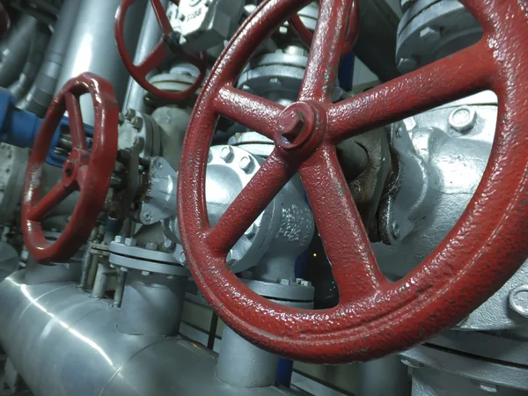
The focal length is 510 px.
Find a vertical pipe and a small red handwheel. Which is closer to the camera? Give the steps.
Vertical pipe: at (151, 304), depth ≈ 84.1 cm
Small red handwheel: at (73, 168), depth ≈ 71.9 cm
Comparison: 71.9 < 84.1
Closer: small red handwheel
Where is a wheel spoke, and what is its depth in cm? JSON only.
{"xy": [413, 92], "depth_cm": 40.9}
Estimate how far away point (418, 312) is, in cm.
37.7
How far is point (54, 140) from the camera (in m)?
0.840
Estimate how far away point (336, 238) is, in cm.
42.8
